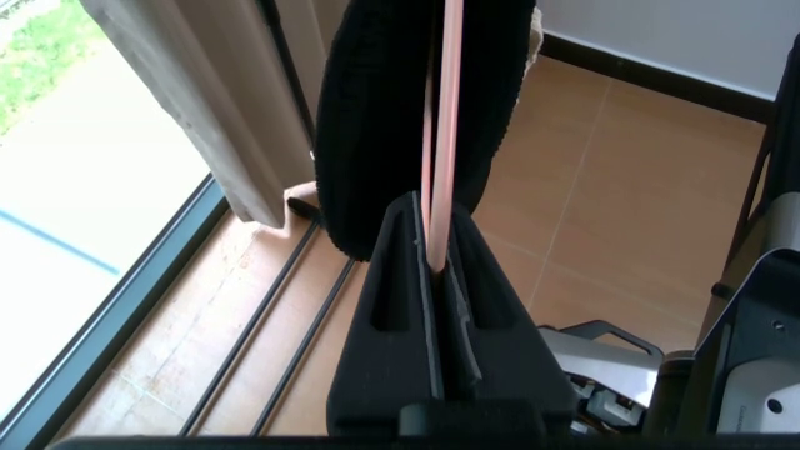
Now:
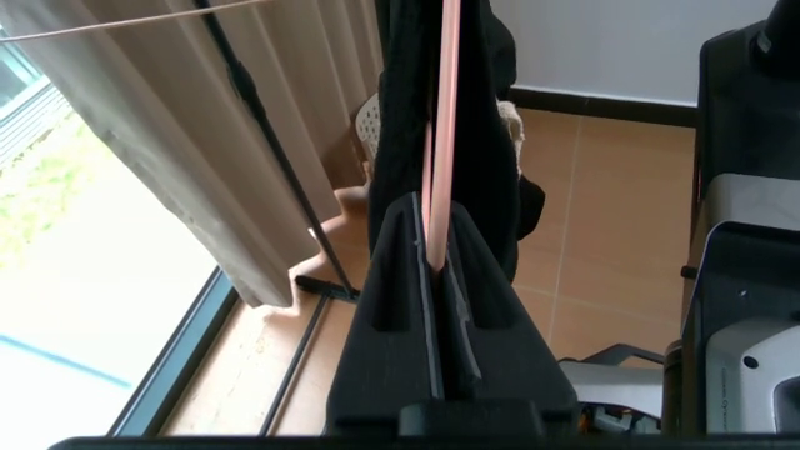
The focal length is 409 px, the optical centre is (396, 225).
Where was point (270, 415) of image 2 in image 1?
[248, 329]
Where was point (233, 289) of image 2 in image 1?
[224, 199]
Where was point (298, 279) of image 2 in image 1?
[291, 201]
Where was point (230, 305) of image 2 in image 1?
[221, 213]
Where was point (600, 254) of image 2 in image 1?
[599, 227]
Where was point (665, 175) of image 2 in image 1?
[683, 158]
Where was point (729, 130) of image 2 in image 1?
out of view
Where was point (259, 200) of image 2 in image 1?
[262, 114]
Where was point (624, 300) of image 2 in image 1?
[611, 276]
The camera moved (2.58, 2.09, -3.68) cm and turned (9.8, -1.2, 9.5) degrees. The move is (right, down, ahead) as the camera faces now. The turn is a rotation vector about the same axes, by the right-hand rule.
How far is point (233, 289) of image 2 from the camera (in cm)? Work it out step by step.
Same point in image 1: (224, 199)
Lens distortion: small
Corrected for the turn = (224, 199) rotated by (-9.8, 1.2, -9.5) degrees = (236, 297)
Disparity in y = 297 - 289 = 8 px, too small to triangulate
Estimated depth ≈ 133.4 cm
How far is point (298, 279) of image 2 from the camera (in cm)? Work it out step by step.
Same point in image 1: (291, 201)
Lens distortion: small
Corrected for the turn = (291, 201) rotated by (-9.8, 1.2, -9.5) degrees = (303, 288)
Disparity in y = 288 - 279 = 9 px, too small to triangulate
Estimated depth ≈ 133.7 cm
